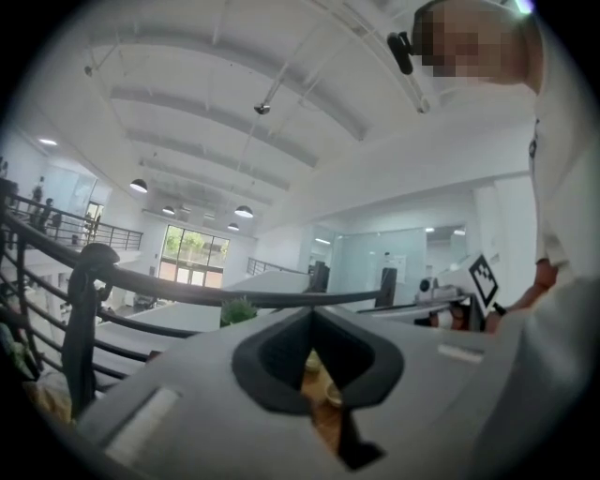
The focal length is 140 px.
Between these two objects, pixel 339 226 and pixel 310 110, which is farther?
pixel 339 226

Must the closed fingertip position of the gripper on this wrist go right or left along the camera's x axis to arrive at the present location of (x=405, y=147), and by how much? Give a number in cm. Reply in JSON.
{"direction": "right", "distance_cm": 137.7}

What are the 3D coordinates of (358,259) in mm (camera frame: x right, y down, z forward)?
(1543, 646, 4122)

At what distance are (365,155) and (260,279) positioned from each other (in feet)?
9.104

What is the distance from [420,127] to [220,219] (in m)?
7.289

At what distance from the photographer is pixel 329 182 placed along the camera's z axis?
2859 mm

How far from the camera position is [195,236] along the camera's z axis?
18.180 ft

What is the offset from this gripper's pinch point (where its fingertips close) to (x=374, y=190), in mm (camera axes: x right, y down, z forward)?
(970, -742, 1795)

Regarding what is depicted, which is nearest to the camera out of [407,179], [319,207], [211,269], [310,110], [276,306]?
[276,306]

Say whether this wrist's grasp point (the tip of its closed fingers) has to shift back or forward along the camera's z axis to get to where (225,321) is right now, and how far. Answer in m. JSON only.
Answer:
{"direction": "forward", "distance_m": 0.334}

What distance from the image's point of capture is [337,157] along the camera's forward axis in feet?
9.439

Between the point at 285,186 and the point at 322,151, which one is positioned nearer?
the point at 322,151

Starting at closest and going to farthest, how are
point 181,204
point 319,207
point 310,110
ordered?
point 310,110 → point 319,207 → point 181,204

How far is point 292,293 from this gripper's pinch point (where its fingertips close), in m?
0.742

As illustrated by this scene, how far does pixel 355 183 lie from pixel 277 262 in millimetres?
3393

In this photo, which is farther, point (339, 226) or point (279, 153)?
point (339, 226)

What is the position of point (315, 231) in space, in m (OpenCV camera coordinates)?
(0.239, -0.201, 4.165)

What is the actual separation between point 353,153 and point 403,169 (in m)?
1.213

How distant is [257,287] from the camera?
2090 mm

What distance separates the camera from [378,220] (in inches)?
147.59

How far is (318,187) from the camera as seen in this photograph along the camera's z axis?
3.164 m

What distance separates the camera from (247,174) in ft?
12.868

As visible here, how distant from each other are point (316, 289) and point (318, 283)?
4.80 inches

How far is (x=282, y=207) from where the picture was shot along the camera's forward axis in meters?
4.617

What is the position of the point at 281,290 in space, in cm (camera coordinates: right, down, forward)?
(-43.8, 89.5, 231.8)

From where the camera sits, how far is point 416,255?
284.1cm

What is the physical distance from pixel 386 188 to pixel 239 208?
351.3 centimetres
